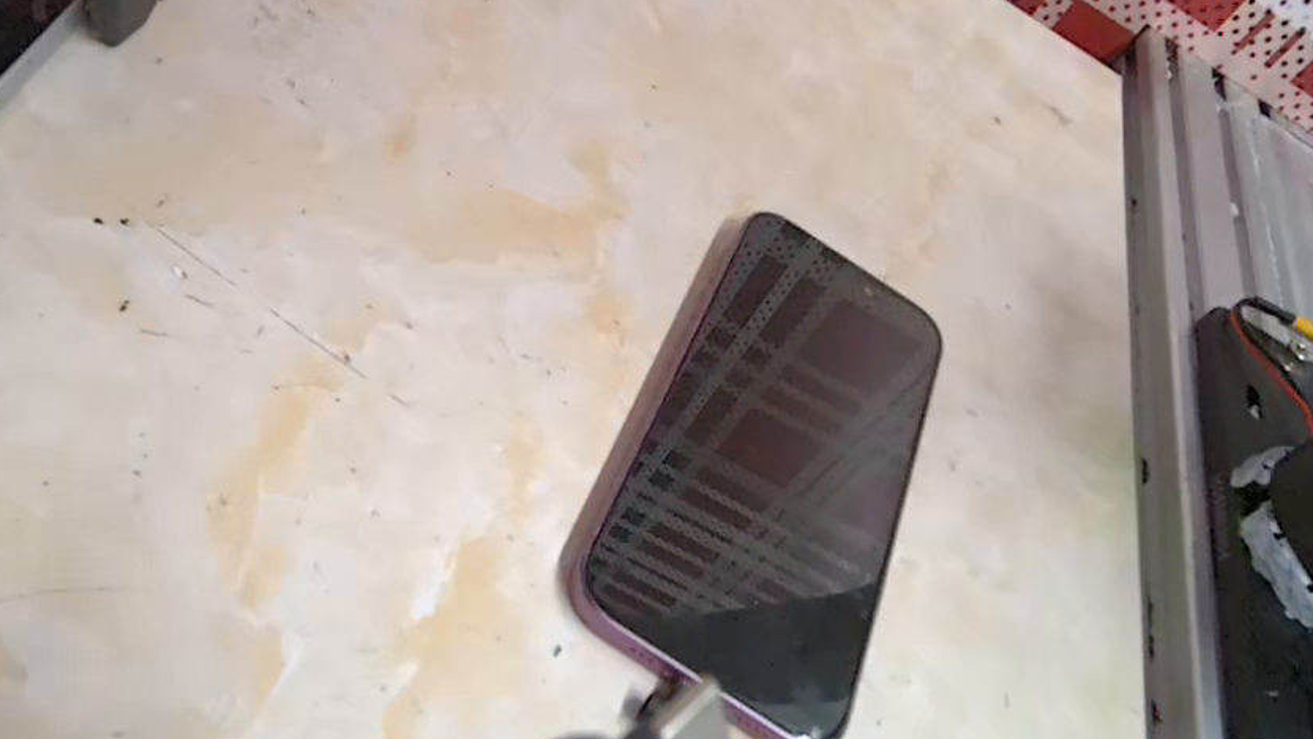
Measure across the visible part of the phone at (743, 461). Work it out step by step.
Real size ≈ 7.2 cm
Endpoints: (647, 414), (896, 537)
Apparent size = √((896 - 647)² + (537 - 414)²) = 278 px
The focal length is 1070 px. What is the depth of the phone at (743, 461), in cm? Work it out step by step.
Depth = focal length · real size / apparent size = 1070 · 7.2 / 278 = 27.7 cm
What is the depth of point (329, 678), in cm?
20.7
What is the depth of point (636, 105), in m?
0.347
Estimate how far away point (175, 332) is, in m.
0.235
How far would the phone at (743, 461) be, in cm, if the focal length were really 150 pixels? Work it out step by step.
Depth = focal length · real size / apparent size = 150 · 7.2 / 278 = 3.9 cm
